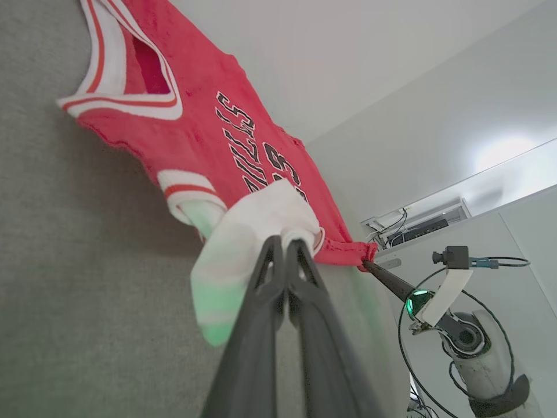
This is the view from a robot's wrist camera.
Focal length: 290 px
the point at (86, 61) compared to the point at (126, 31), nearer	the point at (86, 61)
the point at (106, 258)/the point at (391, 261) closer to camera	the point at (106, 258)
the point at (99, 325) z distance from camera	13.3 cm
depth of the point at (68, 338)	12.2 cm
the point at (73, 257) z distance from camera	13.4 cm
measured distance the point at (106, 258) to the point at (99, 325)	3.1 cm
